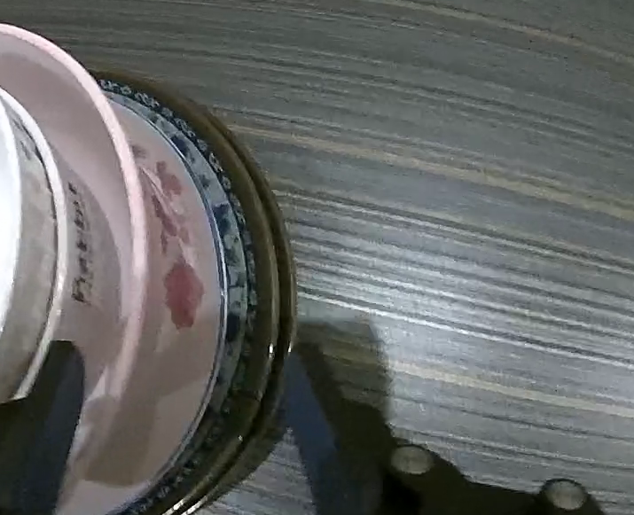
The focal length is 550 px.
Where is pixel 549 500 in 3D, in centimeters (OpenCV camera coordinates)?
(4.2, 4.1, 8.1)

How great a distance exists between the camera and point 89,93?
0.377 ft

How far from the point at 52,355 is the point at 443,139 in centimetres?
16.8

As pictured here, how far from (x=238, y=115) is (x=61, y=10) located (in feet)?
0.38

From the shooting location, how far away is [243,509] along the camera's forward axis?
190mm

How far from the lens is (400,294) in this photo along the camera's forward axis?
0.664ft

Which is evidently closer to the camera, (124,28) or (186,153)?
(186,153)

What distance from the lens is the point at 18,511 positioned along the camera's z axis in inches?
2.62

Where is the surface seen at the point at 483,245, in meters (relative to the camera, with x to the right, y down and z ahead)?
(0.065, -0.004, 0.204)

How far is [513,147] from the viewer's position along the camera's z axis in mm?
211

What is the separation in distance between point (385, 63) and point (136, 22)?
11.7 cm

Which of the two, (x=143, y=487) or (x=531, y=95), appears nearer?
(x=143, y=487)

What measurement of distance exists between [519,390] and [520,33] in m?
0.15

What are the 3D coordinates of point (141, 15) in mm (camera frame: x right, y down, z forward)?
(-79, -115, 230)

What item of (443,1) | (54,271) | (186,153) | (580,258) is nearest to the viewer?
(54,271)

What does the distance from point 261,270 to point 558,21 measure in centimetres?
17.8

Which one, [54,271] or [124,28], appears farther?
[124,28]

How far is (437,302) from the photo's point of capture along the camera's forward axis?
201mm

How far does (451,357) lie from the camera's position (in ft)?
0.65

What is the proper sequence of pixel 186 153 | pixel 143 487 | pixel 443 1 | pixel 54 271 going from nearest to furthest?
pixel 54 271
pixel 143 487
pixel 186 153
pixel 443 1

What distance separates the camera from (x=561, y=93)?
0.21 meters

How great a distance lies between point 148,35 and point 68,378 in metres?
0.19

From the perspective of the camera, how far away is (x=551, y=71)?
0.22 metres
